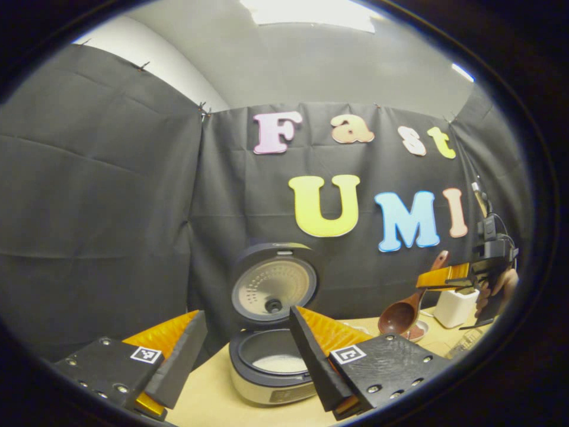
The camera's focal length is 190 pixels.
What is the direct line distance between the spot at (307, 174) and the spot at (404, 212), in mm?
Roughly 564 mm.
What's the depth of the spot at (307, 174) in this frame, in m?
Roughly 0.96 m.
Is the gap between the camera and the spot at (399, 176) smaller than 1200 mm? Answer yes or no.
Yes.
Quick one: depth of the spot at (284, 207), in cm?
Roughly 93 cm.
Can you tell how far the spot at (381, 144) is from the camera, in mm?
Roughly 939 mm.
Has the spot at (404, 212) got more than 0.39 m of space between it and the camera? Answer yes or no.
Yes.
